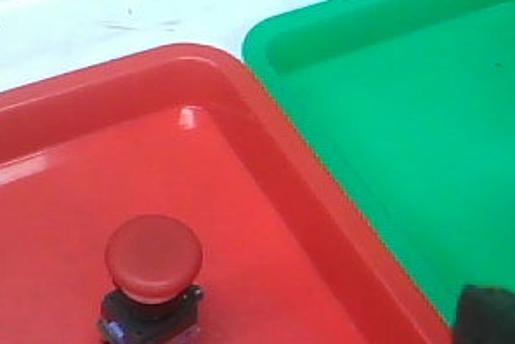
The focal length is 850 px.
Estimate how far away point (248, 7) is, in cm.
56.3
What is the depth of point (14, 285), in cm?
40.3
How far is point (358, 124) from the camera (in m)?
0.497
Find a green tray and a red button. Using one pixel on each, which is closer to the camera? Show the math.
Green tray: at (444, 87), depth ≈ 52.6 cm
Red button: at (151, 254), depth ≈ 33.2 cm
Comparison: 33.2 < 52.6
Answer: red button
